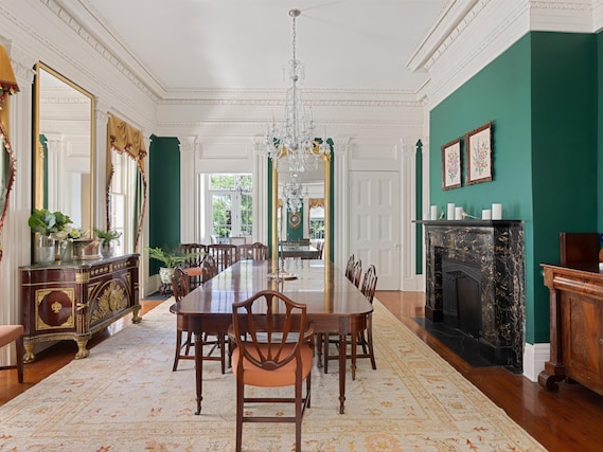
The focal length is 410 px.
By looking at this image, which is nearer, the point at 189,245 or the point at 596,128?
the point at 596,128

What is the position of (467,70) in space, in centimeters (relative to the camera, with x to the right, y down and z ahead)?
(181, -170, 447)

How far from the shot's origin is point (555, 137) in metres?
3.39

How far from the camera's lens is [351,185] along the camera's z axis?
24.1 ft

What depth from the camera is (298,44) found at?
5156 millimetres

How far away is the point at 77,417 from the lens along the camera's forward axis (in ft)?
8.46

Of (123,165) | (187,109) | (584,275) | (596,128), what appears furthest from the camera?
(187,109)

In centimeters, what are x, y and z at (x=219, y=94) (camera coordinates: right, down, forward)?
(-143, -230, 708)

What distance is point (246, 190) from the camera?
801 centimetres

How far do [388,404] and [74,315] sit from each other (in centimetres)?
283

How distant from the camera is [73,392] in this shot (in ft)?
9.72

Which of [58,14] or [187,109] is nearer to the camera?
[58,14]

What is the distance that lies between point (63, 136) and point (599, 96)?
500 centimetres

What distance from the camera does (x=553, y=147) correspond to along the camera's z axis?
3384mm

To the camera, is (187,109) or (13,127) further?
(187,109)

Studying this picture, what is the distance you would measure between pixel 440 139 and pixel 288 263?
2.52m

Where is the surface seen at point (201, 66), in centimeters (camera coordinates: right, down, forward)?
(-145, -232, 588)

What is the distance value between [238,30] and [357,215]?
378cm

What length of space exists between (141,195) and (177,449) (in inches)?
194

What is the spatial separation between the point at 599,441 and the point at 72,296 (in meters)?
4.04

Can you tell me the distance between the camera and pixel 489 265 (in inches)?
148

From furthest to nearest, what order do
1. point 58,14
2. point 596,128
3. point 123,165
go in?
point 123,165, point 58,14, point 596,128

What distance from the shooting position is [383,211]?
7.39 m
